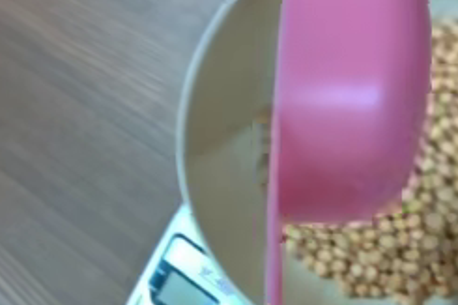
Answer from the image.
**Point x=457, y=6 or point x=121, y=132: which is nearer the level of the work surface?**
Point x=121, y=132.

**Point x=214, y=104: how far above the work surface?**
Approximately 3.4 in.

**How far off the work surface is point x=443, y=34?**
Approximately 2.1 in.

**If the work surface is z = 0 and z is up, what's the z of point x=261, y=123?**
Approximately 2.1 in.

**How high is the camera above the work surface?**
Approximately 12.3 in.

